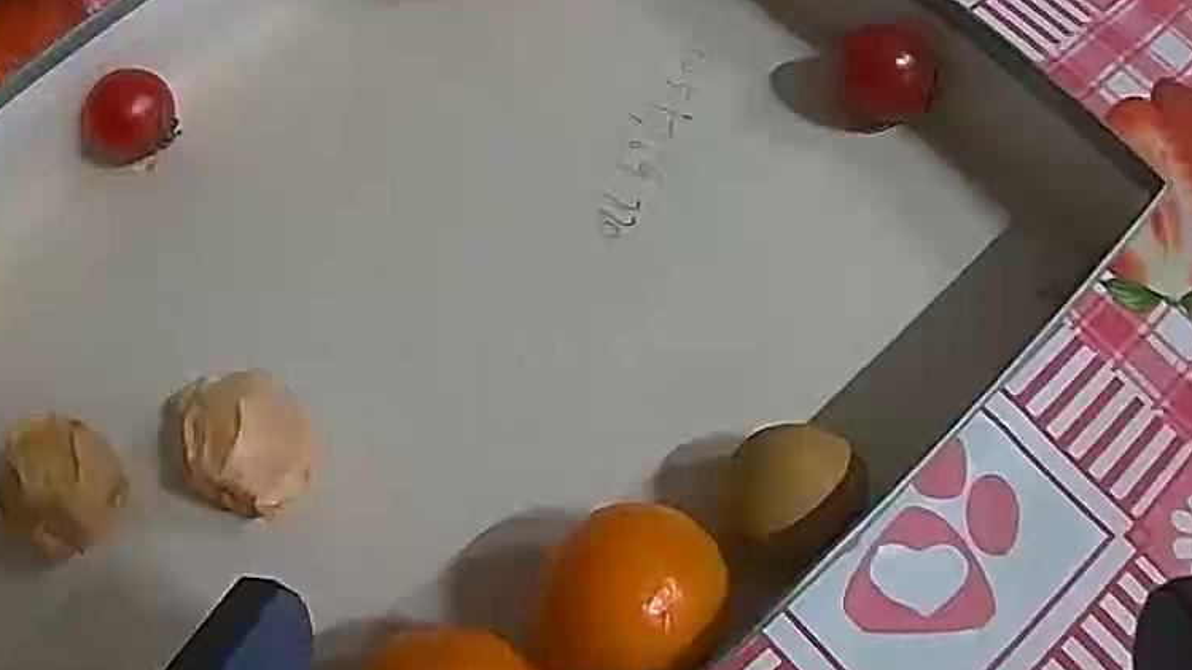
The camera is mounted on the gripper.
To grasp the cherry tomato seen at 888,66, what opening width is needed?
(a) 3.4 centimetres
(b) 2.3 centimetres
b
